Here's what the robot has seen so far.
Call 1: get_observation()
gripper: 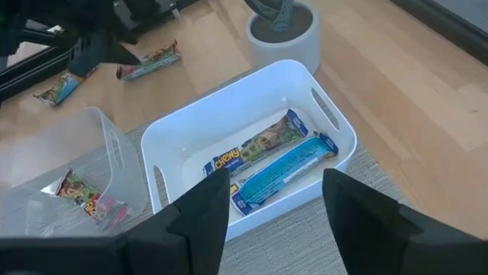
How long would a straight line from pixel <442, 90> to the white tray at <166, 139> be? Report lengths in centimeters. 33.8
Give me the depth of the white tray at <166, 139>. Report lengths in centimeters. 32.4
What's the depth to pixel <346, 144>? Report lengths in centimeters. 26.0
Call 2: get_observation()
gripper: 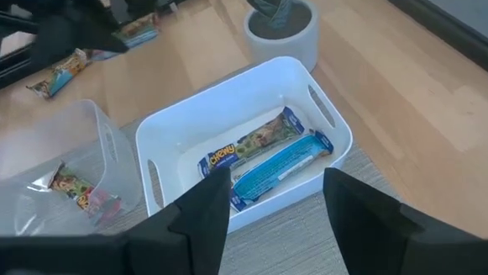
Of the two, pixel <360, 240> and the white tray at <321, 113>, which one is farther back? white tray at <321, 113>
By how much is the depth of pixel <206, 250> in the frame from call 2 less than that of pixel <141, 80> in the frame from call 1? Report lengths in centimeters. 41.2
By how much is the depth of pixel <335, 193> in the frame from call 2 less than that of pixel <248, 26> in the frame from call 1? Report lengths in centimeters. 26.5
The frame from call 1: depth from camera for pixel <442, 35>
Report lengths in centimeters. 35.4
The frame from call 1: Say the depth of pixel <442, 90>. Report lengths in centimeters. 31.7
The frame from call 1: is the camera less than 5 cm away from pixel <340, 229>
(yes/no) No
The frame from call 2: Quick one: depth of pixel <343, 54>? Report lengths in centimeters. 38.5
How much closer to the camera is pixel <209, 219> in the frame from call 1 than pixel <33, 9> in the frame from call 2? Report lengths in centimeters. 23.4
